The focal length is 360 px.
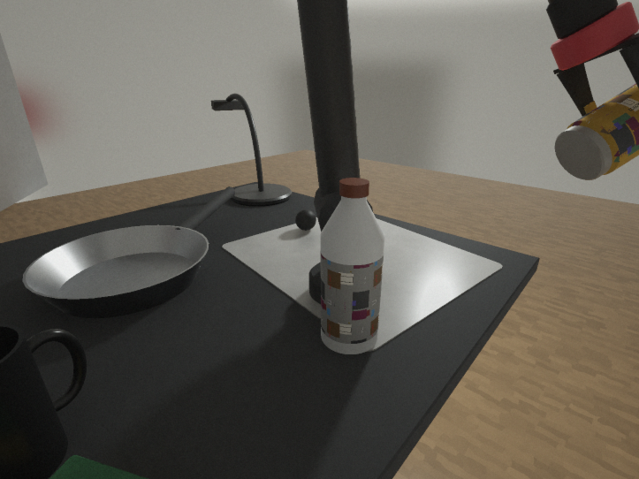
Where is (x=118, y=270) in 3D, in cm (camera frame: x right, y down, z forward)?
(-32.0, 5.0, 58.7)

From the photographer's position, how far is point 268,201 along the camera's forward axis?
888mm

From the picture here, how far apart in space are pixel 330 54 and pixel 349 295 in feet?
0.82

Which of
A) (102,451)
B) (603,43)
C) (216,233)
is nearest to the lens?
(102,451)

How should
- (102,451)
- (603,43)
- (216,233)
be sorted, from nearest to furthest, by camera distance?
(102,451)
(603,43)
(216,233)

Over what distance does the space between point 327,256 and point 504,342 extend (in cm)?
174.9

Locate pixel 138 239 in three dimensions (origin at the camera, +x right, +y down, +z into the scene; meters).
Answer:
(-0.319, 0.001, 0.647)

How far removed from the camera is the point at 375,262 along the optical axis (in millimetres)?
367

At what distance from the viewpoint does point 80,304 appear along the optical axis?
448 millimetres

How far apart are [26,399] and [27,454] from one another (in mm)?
43

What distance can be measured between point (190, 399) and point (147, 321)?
0.16 meters

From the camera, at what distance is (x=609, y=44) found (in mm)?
402

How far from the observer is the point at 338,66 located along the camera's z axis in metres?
0.38

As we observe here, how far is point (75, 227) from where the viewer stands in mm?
770

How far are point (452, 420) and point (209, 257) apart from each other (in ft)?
3.99

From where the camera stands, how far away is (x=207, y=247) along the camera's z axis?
1.860 feet

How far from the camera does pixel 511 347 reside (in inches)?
68.51

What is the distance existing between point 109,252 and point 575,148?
0.72 m

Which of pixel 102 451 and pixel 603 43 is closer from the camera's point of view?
pixel 102 451

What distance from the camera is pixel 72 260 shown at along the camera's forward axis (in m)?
0.58

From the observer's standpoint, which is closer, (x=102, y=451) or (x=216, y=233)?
(x=102, y=451)

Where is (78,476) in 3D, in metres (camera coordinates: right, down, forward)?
(-0.165, 0.162, 0.252)
